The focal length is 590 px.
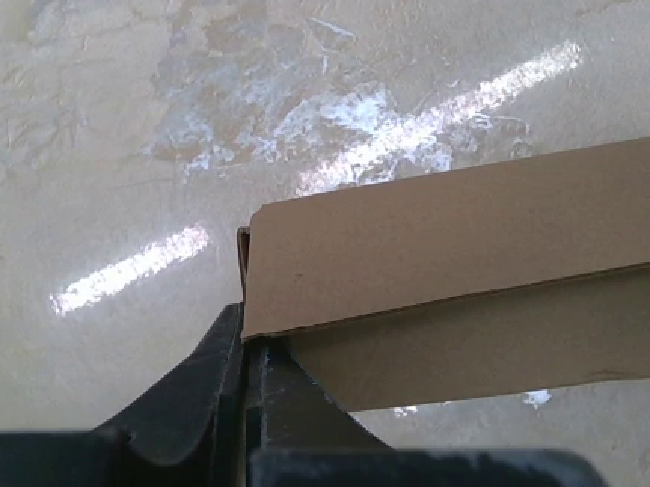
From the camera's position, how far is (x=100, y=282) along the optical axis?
0.811ft

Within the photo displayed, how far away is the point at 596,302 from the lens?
0.161m

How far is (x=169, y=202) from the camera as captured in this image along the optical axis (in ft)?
0.807

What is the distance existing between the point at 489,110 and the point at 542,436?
0.430ft

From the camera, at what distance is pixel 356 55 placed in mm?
243

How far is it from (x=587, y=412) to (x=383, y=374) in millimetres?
128

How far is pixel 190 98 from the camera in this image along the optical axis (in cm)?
24.6

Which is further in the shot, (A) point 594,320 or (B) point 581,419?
(B) point 581,419

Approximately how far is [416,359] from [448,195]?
0.042 meters

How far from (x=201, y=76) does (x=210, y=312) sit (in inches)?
3.95

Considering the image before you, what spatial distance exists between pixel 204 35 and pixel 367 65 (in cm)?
7.1

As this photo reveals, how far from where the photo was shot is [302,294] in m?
0.124

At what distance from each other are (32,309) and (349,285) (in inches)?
7.19

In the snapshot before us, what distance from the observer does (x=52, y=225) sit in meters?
0.248

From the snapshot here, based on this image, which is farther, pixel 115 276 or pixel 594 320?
pixel 115 276

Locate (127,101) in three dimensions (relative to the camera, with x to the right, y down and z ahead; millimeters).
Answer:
(-85, -61, 247)

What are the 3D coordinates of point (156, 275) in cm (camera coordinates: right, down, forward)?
(-7.2, 1.3, 24.6)

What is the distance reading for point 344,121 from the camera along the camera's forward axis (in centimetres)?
24.3

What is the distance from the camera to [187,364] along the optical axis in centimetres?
10.4

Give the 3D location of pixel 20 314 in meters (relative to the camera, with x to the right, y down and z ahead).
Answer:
(-0.133, 0.031, 0.249)

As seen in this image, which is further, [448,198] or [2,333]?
[2,333]
